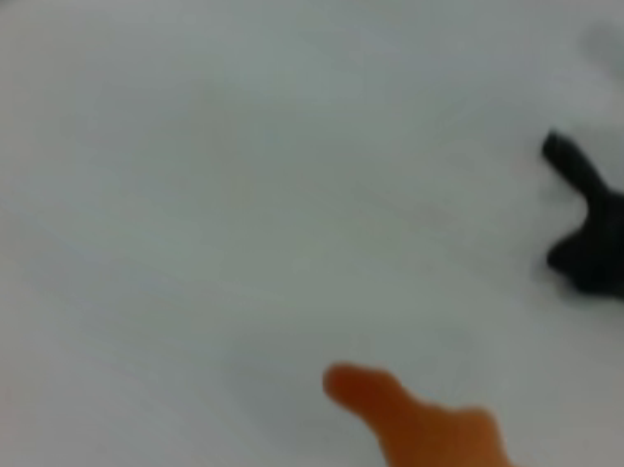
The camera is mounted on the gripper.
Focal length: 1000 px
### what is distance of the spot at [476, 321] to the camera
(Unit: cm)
44.1 cm

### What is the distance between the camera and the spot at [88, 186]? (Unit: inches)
18.1 in

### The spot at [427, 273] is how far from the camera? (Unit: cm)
45.6 cm

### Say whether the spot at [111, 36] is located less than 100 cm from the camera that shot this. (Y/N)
Y

